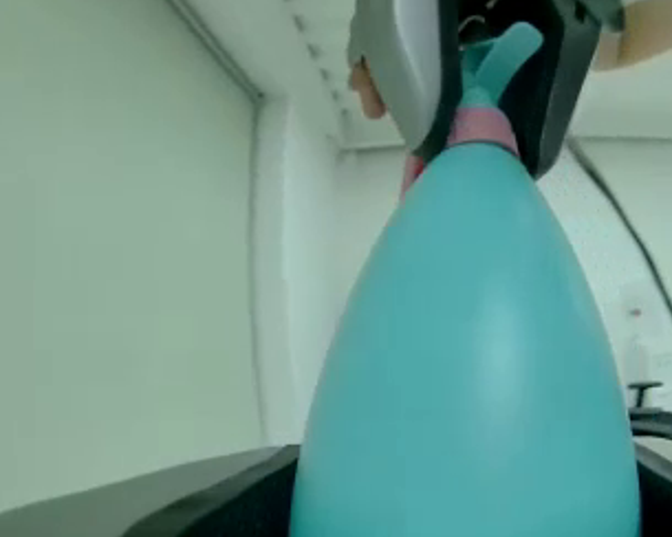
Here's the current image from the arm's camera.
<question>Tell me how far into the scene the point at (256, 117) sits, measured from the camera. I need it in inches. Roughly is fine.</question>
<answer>Around 84 in.</answer>
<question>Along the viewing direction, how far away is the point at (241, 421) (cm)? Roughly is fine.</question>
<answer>Around 164 cm.</answer>
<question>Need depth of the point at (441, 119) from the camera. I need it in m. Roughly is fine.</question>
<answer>Around 0.09 m.</answer>
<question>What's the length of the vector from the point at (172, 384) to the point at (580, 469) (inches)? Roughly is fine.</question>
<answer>Around 58 in.</answer>
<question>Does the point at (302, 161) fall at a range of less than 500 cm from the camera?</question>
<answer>Yes.</answer>
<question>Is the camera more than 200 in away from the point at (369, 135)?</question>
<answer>No.</answer>
